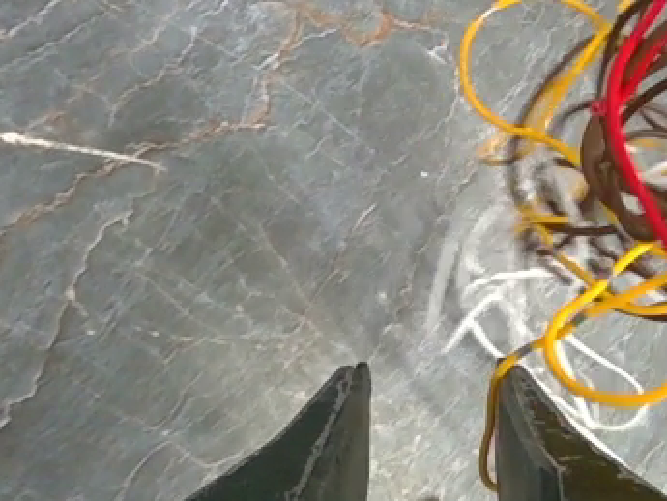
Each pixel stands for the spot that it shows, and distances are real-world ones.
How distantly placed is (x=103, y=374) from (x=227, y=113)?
7.5 centimetres

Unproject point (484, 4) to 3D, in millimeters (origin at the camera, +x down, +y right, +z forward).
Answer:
(-79, 49, 266)

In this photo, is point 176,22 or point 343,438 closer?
point 343,438

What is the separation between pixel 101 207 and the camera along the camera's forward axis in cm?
21.6

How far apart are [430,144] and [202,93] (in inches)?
2.69

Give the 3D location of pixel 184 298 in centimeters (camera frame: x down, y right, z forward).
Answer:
(1.3, -3.7, 21.9)

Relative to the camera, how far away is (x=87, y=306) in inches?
8.30

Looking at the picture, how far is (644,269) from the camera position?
0.896 ft

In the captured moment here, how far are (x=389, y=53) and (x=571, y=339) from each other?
10.6 centimetres

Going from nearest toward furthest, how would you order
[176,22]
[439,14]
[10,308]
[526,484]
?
[526,484]
[10,308]
[176,22]
[439,14]

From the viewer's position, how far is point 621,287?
26.9 cm

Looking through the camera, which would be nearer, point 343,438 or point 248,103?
point 343,438

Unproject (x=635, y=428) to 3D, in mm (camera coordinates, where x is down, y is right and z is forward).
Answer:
(59, 100, 264)

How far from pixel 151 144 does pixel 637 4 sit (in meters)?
0.176

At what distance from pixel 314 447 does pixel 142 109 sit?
5.57 inches

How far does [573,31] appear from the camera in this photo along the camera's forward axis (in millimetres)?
277

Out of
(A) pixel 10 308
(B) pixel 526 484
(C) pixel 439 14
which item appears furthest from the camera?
(C) pixel 439 14

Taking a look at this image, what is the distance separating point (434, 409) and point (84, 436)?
0.309ft

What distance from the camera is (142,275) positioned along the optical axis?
0.216 m

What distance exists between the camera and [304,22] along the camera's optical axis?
24.2cm

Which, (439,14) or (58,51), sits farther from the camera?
(439,14)

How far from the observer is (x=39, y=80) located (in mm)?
215

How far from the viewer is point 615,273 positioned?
262mm
